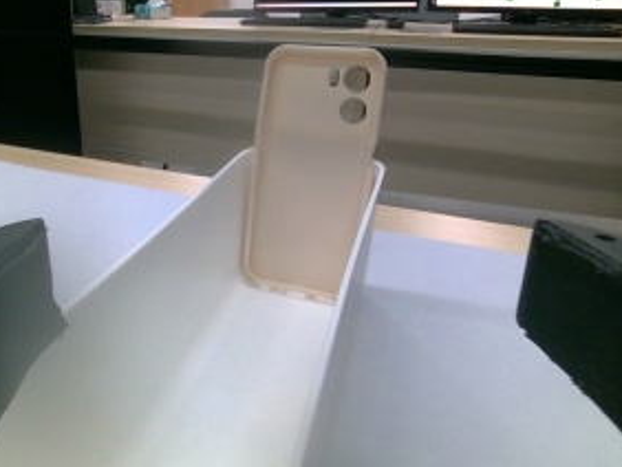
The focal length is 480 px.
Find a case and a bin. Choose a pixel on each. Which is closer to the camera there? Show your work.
Case: pixel (309, 186), depth ≈ 33.3 cm
Bin: pixel (197, 379), depth ≈ 27.0 cm
Comparison: 27.0 < 33.3
Answer: bin
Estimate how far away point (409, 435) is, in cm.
23.7
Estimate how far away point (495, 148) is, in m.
1.403
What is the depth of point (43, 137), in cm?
154.1
